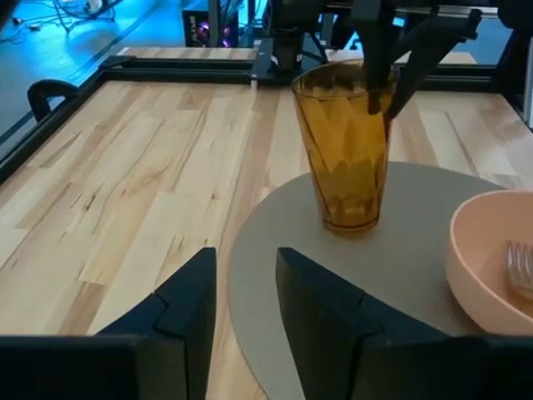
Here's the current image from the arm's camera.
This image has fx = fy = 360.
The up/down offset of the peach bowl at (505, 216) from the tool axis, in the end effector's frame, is 2.6 inches down.
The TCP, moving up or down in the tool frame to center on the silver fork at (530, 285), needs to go 4.4 inches down.
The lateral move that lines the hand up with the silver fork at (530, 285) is 10.0 inches to the right.
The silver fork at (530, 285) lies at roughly 11.8 inches from the camera.
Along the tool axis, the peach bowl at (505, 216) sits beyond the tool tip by 8.0 inches.
